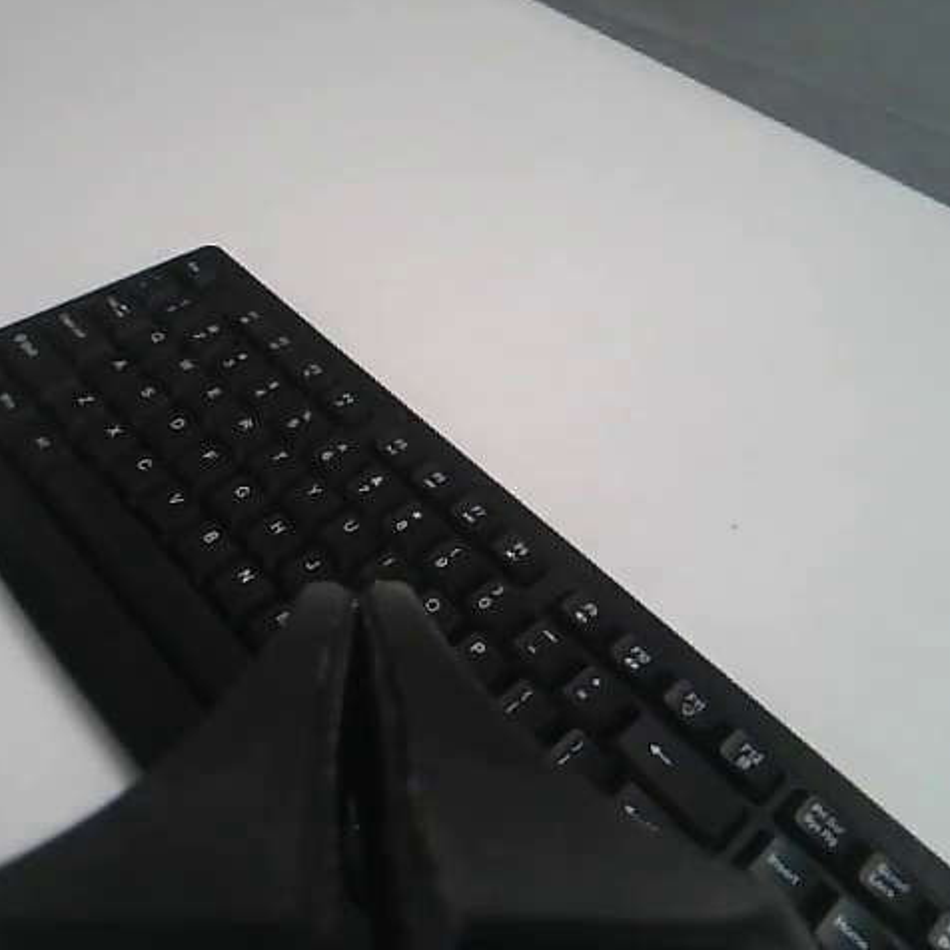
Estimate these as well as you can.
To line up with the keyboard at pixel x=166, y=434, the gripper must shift left.
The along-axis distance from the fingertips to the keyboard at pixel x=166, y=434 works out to 0.212 metres.
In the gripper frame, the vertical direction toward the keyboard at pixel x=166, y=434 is down.
